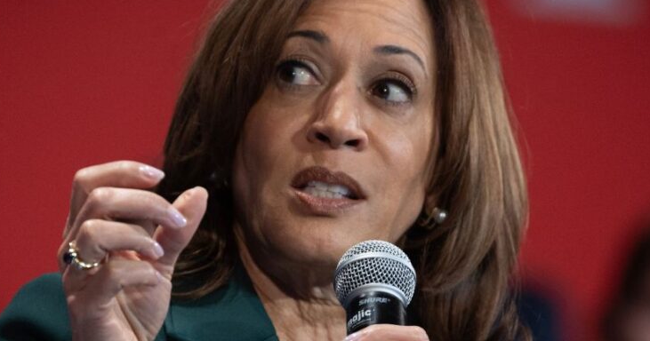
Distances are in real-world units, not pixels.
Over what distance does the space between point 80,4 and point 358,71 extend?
48.8 inches

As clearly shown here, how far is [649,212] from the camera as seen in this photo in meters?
6.13

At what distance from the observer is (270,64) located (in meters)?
4.18

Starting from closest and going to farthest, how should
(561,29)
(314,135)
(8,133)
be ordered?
(314,135) → (8,133) → (561,29)

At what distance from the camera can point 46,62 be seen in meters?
5.14

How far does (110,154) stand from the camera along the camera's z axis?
207 inches

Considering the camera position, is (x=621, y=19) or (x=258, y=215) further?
(x=621, y=19)

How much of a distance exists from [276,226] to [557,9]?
2.21 metres

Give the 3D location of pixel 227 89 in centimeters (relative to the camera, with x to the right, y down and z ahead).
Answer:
(-16, -14, 422)

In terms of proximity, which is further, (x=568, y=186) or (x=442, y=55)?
(x=568, y=186)

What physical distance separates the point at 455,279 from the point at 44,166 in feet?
3.43

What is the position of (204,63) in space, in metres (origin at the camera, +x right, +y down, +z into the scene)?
(-0.21, -0.19, 4.36)

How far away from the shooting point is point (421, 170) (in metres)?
4.28

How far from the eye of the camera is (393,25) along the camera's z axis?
4.23 meters

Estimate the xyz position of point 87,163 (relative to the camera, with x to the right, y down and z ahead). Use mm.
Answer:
(-491, -14, 5218)

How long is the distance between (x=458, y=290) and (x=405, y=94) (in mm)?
471

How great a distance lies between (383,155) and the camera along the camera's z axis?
4.07 m

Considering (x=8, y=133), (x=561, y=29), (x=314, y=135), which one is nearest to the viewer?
(x=314, y=135)

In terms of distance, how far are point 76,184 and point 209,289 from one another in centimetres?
101

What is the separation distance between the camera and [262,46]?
4.19 metres

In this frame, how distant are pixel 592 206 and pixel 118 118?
4.62 ft

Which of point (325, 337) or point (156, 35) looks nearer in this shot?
point (325, 337)

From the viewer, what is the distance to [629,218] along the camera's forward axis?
6165 millimetres
